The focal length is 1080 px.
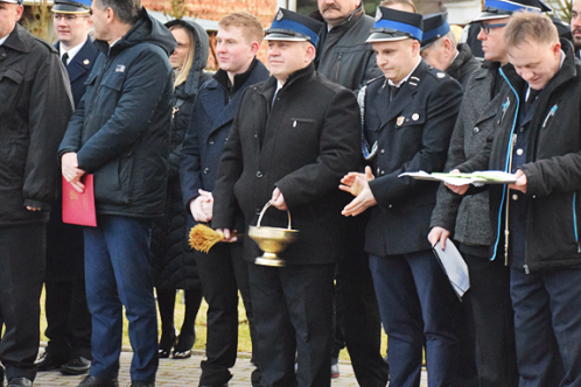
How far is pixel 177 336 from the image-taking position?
26.9 ft

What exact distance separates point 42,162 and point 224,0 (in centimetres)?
2171

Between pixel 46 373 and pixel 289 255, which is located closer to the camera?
pixel 289 255

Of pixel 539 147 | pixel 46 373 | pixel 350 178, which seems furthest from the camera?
pixel 46 373

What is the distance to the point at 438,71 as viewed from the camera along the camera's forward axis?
19.0 feet

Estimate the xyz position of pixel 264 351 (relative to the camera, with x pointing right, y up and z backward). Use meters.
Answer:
(-0.14, -0.86, -5.91)

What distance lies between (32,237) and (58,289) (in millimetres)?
1094

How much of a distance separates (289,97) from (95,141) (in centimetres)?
118

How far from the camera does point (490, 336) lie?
516 cm

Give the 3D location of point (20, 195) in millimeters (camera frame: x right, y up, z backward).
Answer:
(-1621, -10, -6501)

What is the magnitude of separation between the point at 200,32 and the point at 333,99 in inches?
76.3

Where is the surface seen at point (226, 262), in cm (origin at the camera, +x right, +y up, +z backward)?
(-37, -40, -628)

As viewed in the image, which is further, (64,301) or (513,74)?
(64,301)

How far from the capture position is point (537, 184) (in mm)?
4427

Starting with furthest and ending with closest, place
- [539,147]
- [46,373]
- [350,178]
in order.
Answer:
[46,373] → [350,178] → [539,147]

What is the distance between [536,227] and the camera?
462cm

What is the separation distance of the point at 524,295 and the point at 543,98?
87 cm

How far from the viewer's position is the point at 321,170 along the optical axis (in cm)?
559

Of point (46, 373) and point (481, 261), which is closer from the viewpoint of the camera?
point (481, 261)

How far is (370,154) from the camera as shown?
5842mm

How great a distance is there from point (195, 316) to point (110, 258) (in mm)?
1850

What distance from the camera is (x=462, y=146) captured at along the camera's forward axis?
540 cm

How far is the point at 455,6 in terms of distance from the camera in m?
40.2
